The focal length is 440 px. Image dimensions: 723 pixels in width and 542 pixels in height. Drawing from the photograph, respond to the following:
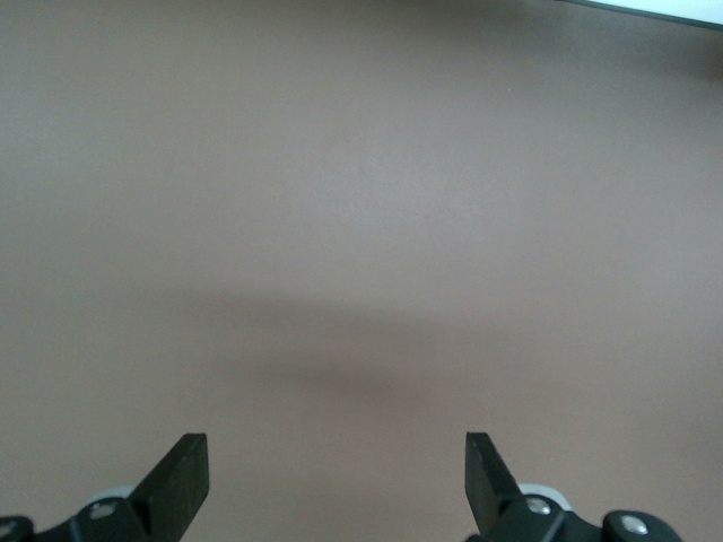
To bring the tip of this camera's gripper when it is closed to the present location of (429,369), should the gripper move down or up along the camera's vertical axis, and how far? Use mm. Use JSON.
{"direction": "down", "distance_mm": 50}

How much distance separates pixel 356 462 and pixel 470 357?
18.9 cm

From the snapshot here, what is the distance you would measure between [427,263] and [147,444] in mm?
405

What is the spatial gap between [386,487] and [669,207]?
47.7 centimetres

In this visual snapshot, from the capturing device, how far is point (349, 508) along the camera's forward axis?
53.7cm

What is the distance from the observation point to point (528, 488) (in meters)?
0.534

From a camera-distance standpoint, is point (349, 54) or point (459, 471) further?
point (459, 471)

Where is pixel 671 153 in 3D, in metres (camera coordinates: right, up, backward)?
(0.360, 0.144, -0.509)

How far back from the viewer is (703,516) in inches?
21.27

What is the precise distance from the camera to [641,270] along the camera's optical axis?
0.518m

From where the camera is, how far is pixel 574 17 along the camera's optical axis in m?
0.499

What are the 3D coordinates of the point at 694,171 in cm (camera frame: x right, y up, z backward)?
(38.7, 12.3, -51.0)

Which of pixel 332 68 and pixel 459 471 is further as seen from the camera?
pixel 459 471

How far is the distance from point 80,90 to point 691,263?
74.7 cm

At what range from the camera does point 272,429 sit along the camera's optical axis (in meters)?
0.530

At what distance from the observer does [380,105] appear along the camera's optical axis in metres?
0.504

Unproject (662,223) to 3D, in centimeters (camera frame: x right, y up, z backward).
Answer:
(35.3, 6.3, -51.4)

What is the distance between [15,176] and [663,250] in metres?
0.770

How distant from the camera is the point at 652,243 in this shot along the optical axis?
0.516 meters

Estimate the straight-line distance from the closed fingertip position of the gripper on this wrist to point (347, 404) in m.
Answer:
0.376

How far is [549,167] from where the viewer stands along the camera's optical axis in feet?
1.672

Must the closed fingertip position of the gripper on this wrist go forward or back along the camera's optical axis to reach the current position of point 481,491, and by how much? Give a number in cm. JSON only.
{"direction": "back", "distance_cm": 3.7}

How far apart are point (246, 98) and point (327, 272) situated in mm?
221

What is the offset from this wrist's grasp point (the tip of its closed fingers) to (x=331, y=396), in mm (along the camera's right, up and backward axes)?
(-30, -84, -363)
